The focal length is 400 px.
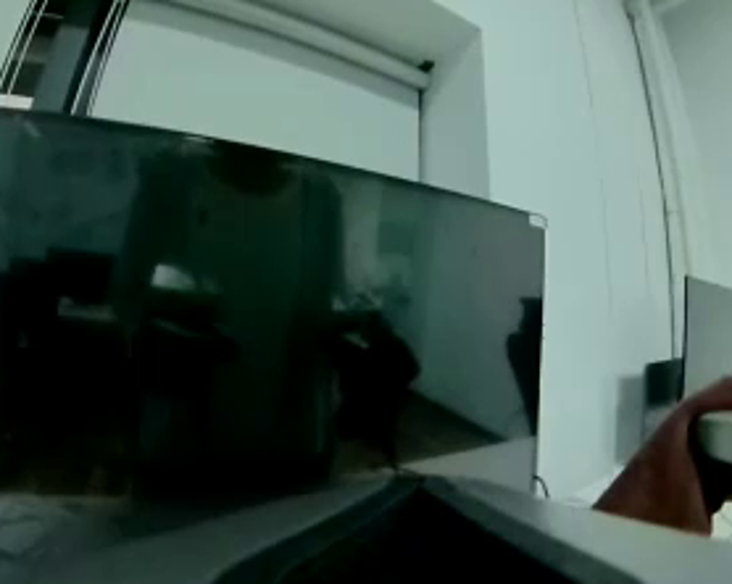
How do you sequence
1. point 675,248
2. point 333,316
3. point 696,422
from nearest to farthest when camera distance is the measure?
point 696,422, point 333,316, point 675,248

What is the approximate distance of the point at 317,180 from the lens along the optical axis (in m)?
0.29

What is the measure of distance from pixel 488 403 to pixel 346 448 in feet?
0.49

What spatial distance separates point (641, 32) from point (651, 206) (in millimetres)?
924

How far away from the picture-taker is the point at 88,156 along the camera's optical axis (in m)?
0.22

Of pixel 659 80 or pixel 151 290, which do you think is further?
pixel 659 80

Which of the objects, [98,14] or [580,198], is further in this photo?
[580,198]

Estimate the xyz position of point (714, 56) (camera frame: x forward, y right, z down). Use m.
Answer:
(1.319, 1.661, -1.164)

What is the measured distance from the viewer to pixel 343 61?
841mm

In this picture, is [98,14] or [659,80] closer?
[98,14]

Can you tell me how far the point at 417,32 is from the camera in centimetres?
80.9

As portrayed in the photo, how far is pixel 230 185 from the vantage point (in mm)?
259

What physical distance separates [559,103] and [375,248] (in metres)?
0.94

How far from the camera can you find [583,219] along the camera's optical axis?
938mm

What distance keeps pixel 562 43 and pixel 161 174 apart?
1.25 metres

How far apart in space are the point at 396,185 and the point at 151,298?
20.0 centimetres

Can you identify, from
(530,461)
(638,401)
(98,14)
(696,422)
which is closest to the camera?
(696,422)

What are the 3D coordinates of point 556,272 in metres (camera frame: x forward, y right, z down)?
(0.845, 0.437, -0.045)

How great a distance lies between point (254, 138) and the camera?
2.404ft

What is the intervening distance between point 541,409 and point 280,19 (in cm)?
98.9

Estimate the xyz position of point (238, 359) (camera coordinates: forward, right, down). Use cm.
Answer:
(25.9, -8.5, 4.4)

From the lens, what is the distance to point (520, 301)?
0.38 m

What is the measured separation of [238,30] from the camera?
72.2 centimetres
